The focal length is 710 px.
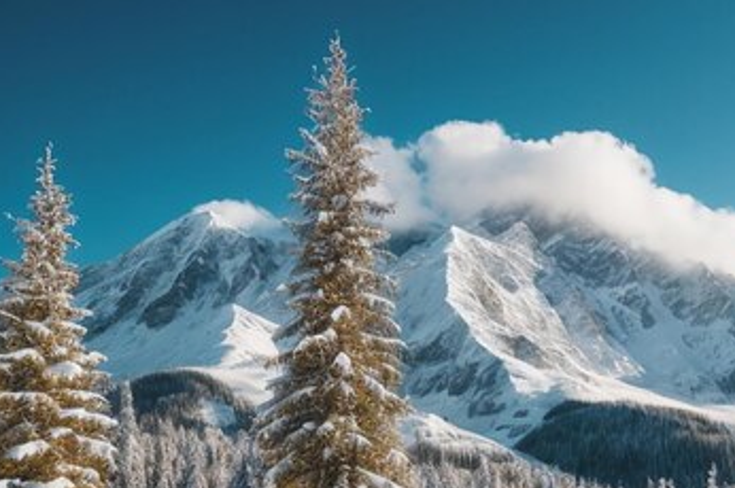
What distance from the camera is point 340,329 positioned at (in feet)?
63.4

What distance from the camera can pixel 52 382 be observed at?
21.7m

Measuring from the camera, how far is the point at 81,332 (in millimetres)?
22976

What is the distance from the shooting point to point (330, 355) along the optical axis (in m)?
19.1

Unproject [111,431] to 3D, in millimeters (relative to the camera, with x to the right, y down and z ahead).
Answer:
(-8208, 6215, 24549)

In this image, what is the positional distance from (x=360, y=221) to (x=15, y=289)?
10.5 metres

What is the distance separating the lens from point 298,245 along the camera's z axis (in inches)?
818

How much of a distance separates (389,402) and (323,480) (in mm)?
2616

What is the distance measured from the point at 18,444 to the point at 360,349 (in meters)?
9.81

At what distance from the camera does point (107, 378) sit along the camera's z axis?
22682 millimetres

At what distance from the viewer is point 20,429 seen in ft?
68.7

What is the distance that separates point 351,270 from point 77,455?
9554 millimetres

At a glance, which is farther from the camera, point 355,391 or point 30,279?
point 30,279

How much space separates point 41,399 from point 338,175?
1031 centimetres

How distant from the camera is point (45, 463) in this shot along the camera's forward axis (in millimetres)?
20827

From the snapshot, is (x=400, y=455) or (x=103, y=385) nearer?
(x=400, y=455)

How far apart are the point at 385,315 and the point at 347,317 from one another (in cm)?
129

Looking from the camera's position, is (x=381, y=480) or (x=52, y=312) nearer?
(x=381, y=480)

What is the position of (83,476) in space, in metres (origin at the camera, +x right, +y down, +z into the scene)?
(-7.80, 6.57, 21.07)

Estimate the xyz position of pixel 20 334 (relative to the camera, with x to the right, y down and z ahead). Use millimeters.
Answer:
(-9871, 2696, 22350)

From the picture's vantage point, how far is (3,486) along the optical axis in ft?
65.4
